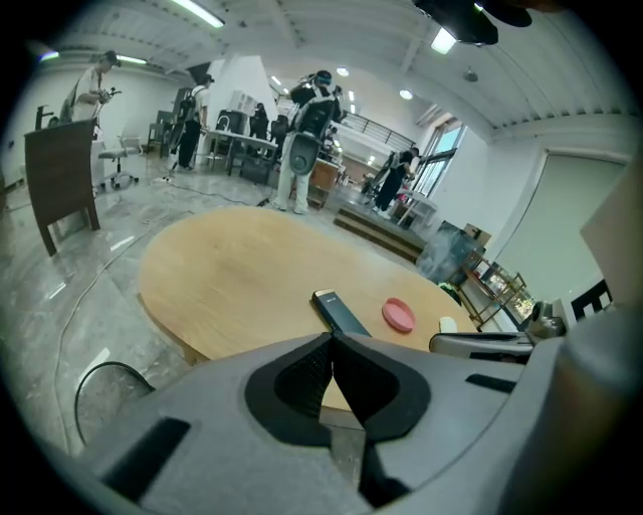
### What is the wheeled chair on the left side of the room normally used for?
Sitting at a desk

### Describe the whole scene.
A grey and black gripper fills the bottom of the view, in front of a rounded wooden table holding a dark phone-like object and a small pink round item. Behind it is a bright, open room with a shiny grey floor, desks and an office chair. Several people stand around the room, some wearing bulky gear on their backs.

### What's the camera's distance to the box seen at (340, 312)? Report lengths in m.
0.24 meters

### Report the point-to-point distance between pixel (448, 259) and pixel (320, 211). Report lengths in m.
1.95 meters

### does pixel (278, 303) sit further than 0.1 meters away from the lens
yes

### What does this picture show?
A fisheye view over a gripper shows a light wooden table with a few small items on it, in a large white room where several people are standing.

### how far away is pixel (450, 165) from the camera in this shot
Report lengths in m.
2.74 meters

